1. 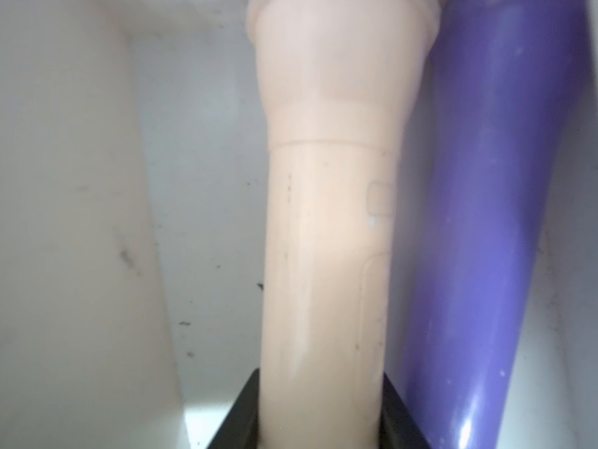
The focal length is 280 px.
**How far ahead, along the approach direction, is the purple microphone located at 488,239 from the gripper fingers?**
0.3 in

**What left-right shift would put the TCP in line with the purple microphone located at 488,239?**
Right: 1.9 in

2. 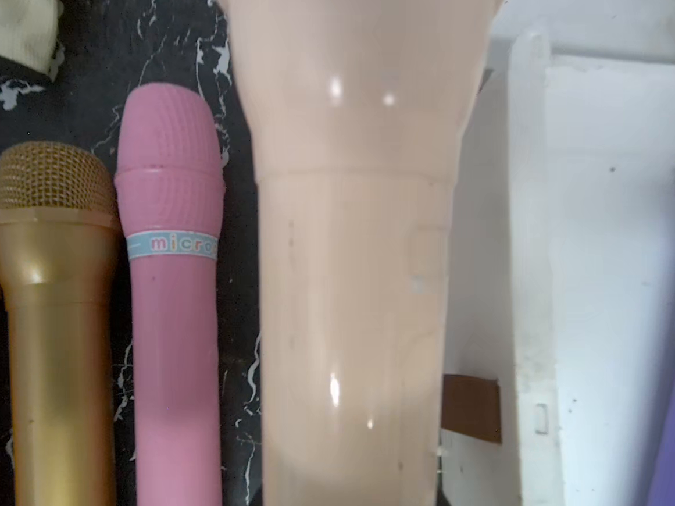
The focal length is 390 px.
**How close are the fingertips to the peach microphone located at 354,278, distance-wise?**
2.4 in

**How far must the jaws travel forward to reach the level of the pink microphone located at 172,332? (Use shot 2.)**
2.8 in

